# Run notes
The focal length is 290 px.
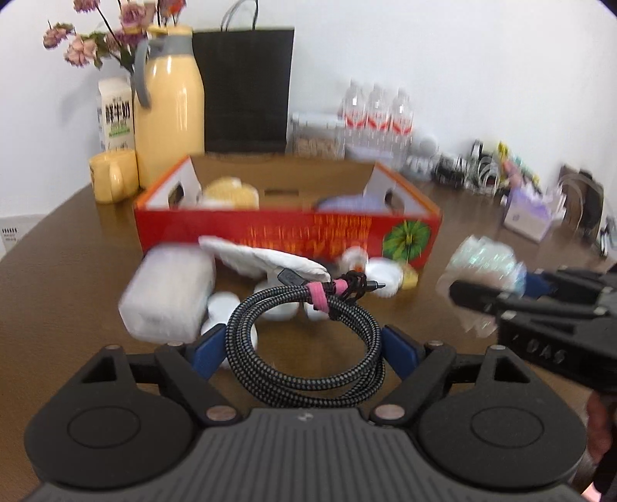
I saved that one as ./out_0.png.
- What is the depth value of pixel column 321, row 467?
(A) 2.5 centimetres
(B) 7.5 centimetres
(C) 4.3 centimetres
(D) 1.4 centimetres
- (C) 4.3 centimetres
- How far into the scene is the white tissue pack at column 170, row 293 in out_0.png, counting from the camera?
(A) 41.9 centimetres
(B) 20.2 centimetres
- (B) 20.2 centimetres
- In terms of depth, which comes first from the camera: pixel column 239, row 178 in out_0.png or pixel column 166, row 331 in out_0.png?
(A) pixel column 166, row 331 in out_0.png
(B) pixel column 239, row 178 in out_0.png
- (A) pixel column 166, row 331 in out_0.png
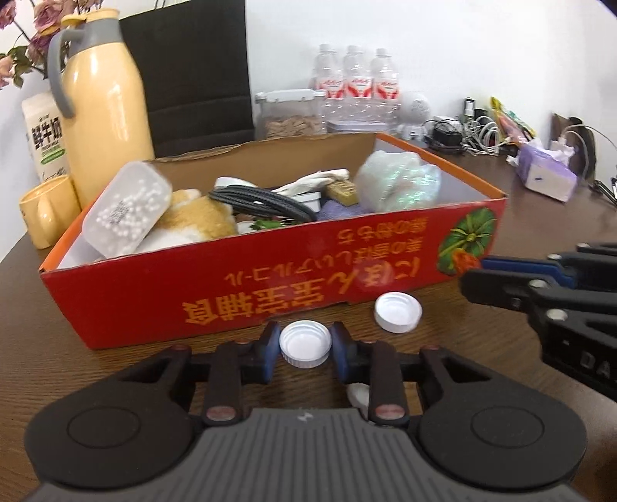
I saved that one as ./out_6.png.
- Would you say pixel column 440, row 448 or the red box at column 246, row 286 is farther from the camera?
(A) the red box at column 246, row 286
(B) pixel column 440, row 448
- (A) the red box at column 246, row 286
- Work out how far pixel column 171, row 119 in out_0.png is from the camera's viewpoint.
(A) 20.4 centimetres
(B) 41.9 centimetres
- (B) 41.9 centimetres
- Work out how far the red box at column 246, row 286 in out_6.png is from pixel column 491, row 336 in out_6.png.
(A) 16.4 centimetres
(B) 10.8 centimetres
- (A) 16.4 centimetres
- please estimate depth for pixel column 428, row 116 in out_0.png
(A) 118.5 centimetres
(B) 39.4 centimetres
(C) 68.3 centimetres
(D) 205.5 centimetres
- (C) 68.3 centimetres
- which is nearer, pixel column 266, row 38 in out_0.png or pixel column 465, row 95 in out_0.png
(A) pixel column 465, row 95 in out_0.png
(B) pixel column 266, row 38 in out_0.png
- (B) pixel column 266, row 38 in out_0.png
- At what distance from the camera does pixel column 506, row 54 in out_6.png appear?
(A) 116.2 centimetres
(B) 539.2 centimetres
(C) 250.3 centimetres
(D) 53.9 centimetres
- (D) 53.9 centimetres
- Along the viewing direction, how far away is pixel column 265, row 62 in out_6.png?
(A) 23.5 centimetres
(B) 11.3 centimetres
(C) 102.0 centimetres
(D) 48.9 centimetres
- (D) 48.9 centimetres
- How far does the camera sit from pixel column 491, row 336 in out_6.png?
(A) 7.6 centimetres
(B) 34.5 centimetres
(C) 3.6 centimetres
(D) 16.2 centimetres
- (D) 16.2 centimetres
